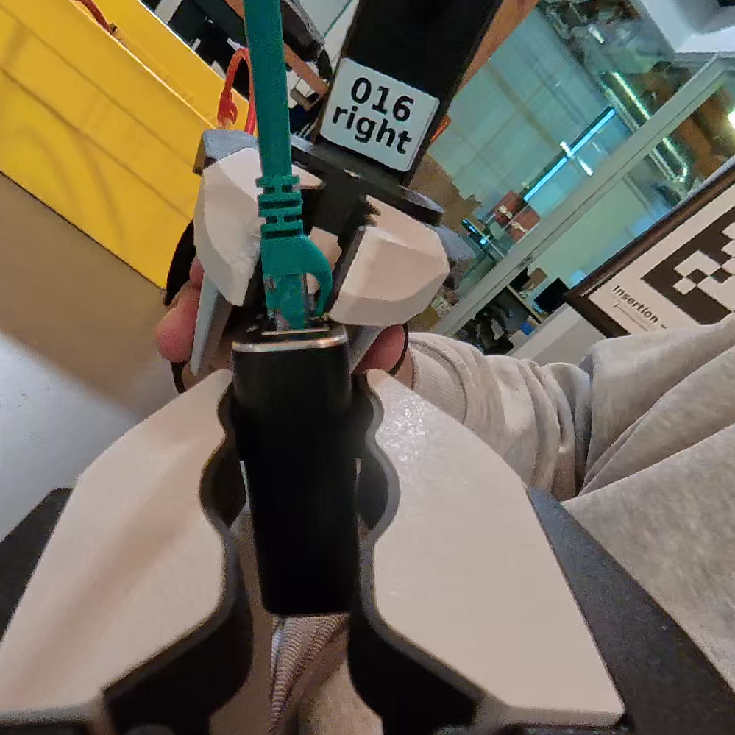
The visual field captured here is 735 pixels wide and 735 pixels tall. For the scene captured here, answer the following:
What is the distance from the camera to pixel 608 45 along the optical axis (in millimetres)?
5109

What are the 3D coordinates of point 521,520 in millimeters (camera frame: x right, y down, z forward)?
(22, 23, 88)

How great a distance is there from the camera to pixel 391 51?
0.741ft

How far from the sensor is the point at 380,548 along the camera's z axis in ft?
0.266

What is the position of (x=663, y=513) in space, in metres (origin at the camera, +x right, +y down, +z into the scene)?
(0.140, 0.074, 0.296)

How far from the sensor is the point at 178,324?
0.210 m

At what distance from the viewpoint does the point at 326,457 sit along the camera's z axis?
0.368ft

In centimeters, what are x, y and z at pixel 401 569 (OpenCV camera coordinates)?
(0.4, 2.8, 7.8)

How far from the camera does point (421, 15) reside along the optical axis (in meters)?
0.218

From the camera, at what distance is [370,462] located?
4.01 inches

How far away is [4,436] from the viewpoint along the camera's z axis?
0.663ft

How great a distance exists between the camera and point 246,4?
9.9 centimetres
